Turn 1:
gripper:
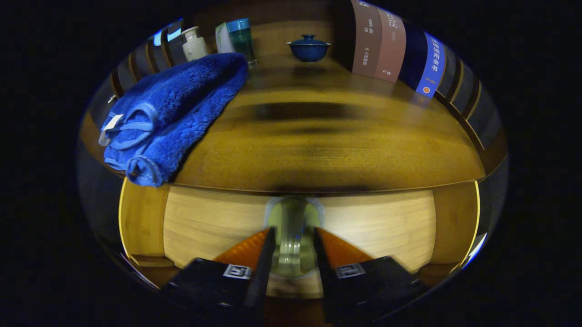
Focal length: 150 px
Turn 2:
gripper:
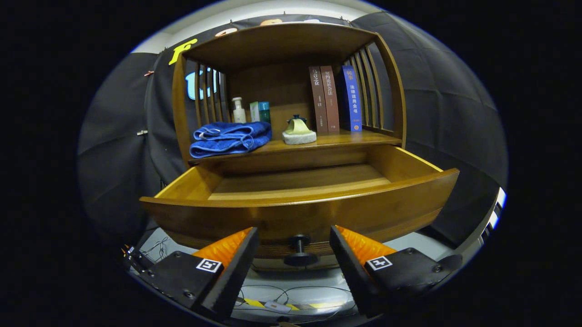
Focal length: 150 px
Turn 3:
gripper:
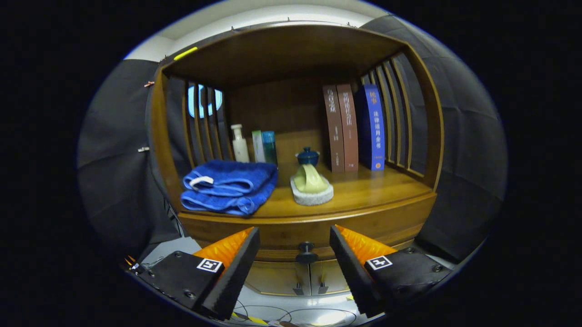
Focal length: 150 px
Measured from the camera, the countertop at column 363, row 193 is 26 cm away.
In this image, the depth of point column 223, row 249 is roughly 9 cm.
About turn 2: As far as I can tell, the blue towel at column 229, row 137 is 29 cm from the camera.
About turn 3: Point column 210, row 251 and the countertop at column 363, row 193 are 26 cm apart.
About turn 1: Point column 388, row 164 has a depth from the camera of 8 cm.
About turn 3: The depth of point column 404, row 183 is 26 cm.
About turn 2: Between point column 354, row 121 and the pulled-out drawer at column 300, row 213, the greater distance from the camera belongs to point column 354, row 121.
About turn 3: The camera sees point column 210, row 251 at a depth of 8 cm.
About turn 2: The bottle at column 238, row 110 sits 47 cm from the camera.
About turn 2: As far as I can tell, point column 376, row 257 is 7 cm from the camera.
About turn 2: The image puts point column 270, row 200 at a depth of 13 cm.
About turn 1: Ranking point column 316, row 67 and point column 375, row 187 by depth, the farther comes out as point column 316, row 67.
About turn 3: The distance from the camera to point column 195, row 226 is 23 cm.
